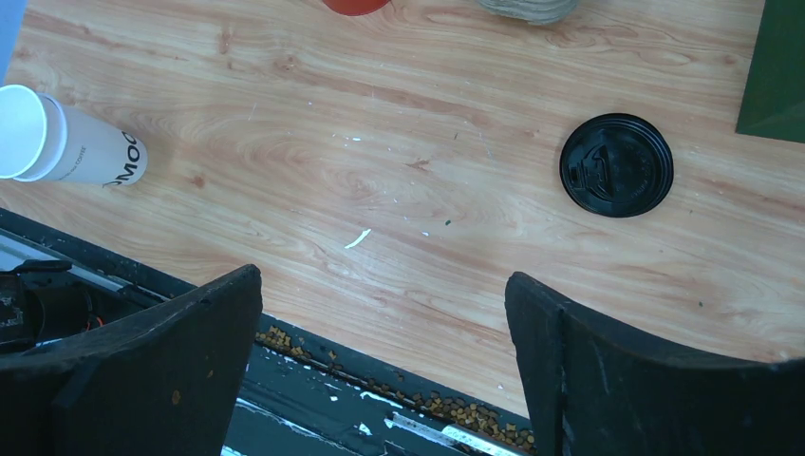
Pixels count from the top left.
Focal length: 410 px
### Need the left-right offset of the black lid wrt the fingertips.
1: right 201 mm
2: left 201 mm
1: right 201 mm

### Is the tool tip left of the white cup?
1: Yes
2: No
2: No

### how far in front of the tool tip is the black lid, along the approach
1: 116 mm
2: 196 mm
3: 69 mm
2: 196 mm

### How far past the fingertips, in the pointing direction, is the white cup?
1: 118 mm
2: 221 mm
2: 221 mm

